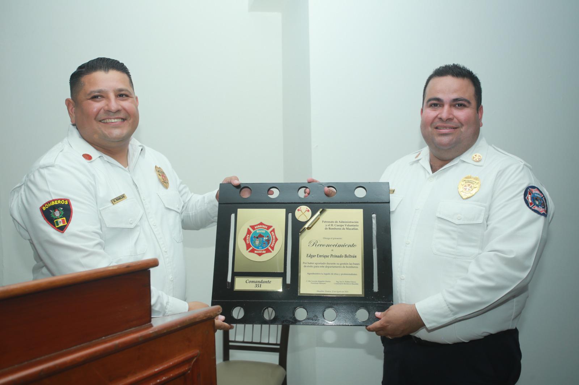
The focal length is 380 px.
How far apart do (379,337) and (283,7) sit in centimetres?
232

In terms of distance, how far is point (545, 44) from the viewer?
235 cm

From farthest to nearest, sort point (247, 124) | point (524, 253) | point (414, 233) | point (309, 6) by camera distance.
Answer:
point (247, 124) → point (309, 6) → point (414, 233) → point (524, 253)

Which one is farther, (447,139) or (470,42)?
(470,42)

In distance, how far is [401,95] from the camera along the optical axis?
230cm

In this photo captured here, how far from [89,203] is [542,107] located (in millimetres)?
2572

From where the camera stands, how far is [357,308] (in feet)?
4.48

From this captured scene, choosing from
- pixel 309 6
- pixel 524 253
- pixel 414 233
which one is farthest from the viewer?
pixel 309 6

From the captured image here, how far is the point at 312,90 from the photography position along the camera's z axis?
2.26m

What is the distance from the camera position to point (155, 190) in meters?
1.68

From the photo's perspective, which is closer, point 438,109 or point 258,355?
point 438,109

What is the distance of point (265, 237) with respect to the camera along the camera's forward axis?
4.77 ft

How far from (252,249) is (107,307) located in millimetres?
771

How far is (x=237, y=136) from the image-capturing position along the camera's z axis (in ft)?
8.90

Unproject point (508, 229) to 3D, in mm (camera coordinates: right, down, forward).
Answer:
(790, 134, 1368)

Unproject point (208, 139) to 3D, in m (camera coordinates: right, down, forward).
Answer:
(-0.57, -0.37, 2.67)

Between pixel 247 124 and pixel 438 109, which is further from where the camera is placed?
pixel 247 124

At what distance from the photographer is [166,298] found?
1360 mm

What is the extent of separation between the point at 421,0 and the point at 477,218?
5.00 ft

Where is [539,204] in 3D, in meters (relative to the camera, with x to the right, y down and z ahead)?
(0.91, 0.05, 1.38)

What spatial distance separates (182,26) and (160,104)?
561mm

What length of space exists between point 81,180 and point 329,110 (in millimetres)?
1418

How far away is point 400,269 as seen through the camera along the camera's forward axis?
1.57 meters
